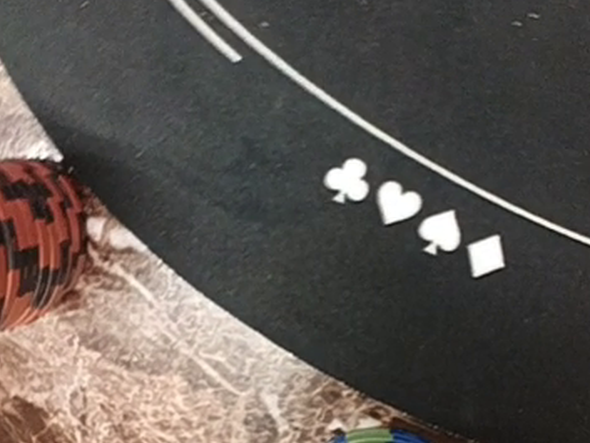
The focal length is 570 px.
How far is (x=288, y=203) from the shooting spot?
121 mm

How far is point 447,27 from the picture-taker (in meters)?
0.11

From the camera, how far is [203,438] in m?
0.13

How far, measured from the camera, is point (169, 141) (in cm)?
12.6

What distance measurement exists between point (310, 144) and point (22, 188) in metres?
0.06

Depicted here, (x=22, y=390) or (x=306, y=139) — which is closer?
(x=306, y=139)

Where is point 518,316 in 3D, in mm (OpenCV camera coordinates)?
(47, 20, 113)

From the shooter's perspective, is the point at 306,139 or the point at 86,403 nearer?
the point at 306,139

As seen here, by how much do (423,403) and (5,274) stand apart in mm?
92

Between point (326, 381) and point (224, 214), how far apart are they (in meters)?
0.04

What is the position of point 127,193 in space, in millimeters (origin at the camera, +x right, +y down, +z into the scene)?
(-39, -7, 129)

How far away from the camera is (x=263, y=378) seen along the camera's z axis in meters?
0.13

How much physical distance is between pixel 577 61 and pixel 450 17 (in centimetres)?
2.8

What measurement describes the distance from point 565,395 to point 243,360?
0.07 metres

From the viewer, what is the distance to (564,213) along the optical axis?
10.9 cm

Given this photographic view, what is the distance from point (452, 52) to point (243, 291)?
0.07m

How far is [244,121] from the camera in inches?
4.79

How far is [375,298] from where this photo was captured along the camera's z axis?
0.390 feet

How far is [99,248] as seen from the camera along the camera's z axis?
0.442ft

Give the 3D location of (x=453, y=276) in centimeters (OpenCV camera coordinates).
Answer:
(3.3, 1.1, 11.5)

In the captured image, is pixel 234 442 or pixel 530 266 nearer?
pixel 530 266
